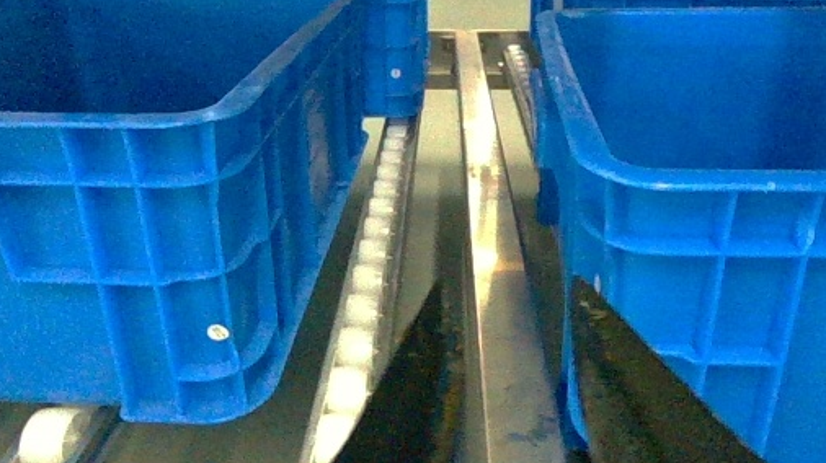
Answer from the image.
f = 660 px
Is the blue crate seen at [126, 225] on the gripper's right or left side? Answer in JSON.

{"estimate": "left"}

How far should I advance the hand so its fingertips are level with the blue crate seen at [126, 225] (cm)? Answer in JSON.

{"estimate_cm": 15.6}

